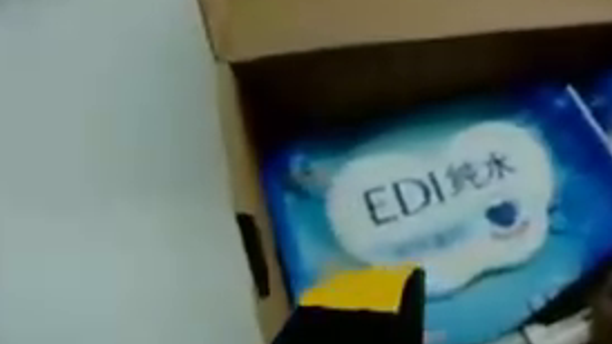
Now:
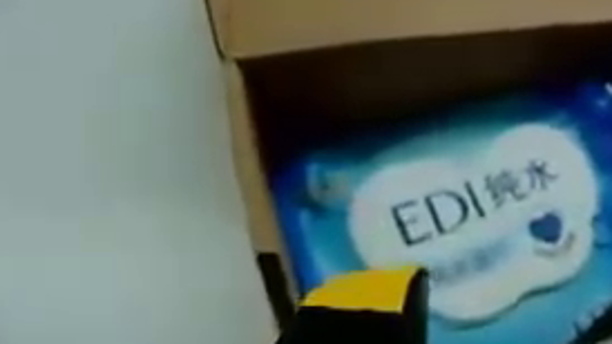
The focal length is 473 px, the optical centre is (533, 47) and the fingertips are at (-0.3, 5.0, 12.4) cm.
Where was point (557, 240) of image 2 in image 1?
[511, 225]
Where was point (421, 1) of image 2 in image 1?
[403, 11]
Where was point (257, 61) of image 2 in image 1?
[250, 64]
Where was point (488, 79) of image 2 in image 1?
[460, 79]
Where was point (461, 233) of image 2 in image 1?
[423, 216]
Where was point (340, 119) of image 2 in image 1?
[324, 114]
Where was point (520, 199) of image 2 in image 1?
[479, 187]
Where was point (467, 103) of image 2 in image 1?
[437, 102]
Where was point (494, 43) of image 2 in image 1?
[469, 47]
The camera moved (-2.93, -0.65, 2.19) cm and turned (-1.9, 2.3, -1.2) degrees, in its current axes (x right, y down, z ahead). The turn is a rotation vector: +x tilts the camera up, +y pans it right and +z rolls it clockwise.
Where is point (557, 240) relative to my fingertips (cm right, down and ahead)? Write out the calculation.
Match in image 1: (511, 225)
Lens distortion: small
With the camera's turn undone = (511, 225) rotated by (1.9, -2.3, 1.2) degrees = (489, 207)
Parallax in x = 489 - 557 = -68 px
Pixels from centre = 489 - 533 = -44 px
Depth = (focal length * move right - pixels from centre * move ahead) / parallax = (473 * (-2.93) - (-44) * 2.19) / (-68) = (-1385.89 - (-96.36)) / (-68) = -1289.53 / (-68) = 19.0 cm
Right of the camera ~ 1.0 cm
Down from the camera ~ 8.2 cm
From the fingertips = (right, down, depth) - fingertips = (1.0, 8.2, 19.0) - (-0.3, 5.0, 12.4) = (1.3, 3.2, 6.6) cm
If I closed now, would that point be between the fingertips? no
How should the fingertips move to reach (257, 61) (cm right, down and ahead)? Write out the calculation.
Match in image 1: (250, 64)
Lens distortion: too large to triangulate
Depth by eye ~ 13.1 cm
Right of the camera ~ -8.7 cm
Down from the camera ~ 0.4 cm
From the fingertips = (right, down, depth) - fingertips = (-8.7, 0.4, 13.1) - (-0.3, 5.0, 12.4) = (-8.4, -4.6, 0.7) cm
If I closed now, would that point be between the fingertips? no
